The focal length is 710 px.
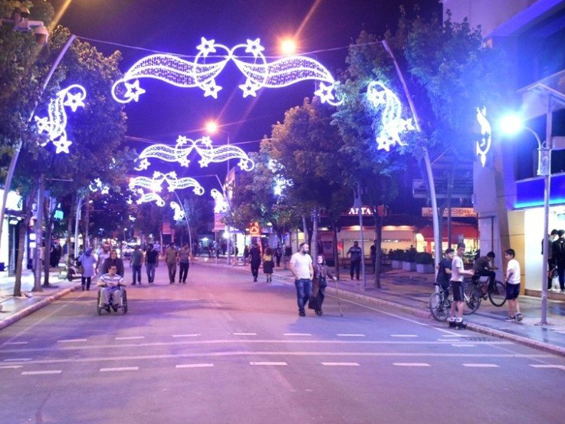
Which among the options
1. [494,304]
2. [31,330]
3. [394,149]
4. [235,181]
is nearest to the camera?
[31,330]

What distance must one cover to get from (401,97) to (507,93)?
3885 mm

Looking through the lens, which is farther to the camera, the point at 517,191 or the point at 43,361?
the point at 517,191

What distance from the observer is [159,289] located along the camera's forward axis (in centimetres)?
2866

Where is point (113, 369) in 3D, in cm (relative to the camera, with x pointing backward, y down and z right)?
(-1050, 232, -249)

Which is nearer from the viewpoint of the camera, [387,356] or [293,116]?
[387,356]

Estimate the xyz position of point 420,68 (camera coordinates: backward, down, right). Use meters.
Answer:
(-21.93, -4.37, 4.21)

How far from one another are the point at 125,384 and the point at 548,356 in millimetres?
7530

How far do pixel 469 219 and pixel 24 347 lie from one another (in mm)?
58668

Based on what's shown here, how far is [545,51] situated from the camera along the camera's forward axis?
23.4 metres

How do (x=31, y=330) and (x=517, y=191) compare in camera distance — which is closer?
(x=31, y=330)

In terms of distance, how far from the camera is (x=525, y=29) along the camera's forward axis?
24.5m

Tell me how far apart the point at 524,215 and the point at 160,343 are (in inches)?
647

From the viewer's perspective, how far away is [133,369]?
408 inches

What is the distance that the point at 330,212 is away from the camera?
120ft

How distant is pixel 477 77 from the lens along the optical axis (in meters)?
21.6

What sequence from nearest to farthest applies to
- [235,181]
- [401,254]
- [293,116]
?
[293,116] → [401,254] → [235,181]

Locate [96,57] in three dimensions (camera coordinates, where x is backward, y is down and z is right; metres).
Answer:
(-25.58, -5.50, -6.62)

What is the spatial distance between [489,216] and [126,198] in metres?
37.5

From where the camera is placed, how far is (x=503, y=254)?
25224mm

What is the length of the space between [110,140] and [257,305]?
9.52 m

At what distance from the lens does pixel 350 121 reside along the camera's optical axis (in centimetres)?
2506

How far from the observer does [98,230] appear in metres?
64.1
